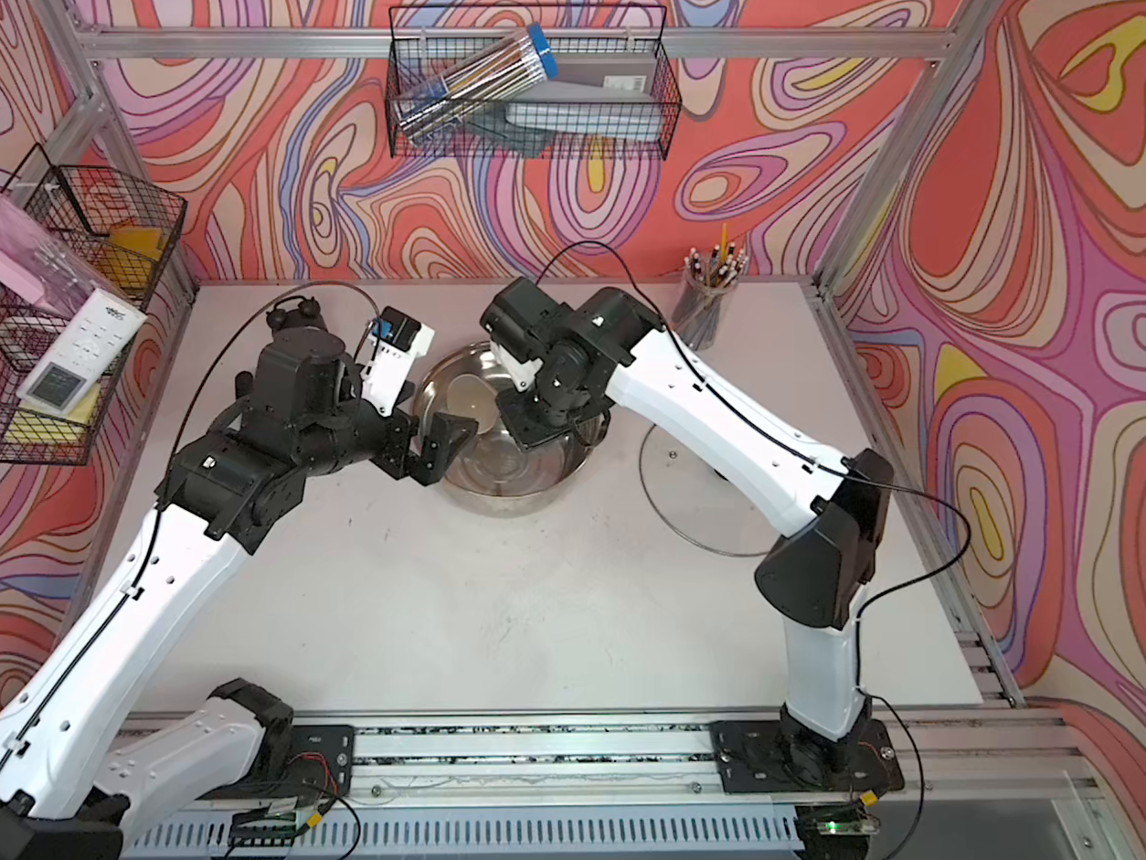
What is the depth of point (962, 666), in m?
0.816
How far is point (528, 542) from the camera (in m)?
0.913
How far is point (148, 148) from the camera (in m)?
1.037
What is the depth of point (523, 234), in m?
1.192
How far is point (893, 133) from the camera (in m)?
1.030
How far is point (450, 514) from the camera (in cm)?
93.2
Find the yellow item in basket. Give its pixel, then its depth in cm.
(132, 253), 78.9 cm
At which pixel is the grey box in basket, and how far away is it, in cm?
(592, 95), 89.4 cm
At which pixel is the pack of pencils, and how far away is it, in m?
(499, 73), 0.798 m
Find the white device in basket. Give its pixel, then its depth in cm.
(76, 366), 70.2 cm
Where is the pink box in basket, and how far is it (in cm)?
(22, 250), 73.2 cm
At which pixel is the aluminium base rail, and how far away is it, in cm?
(679, 788), 74.5 cm
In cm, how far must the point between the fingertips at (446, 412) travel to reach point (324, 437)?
16.8
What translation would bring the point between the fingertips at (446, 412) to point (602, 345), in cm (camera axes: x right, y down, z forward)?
13.3, -7.1, -15.7
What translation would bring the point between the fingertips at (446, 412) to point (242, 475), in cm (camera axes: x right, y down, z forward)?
-13.5, 2.2, -22.2
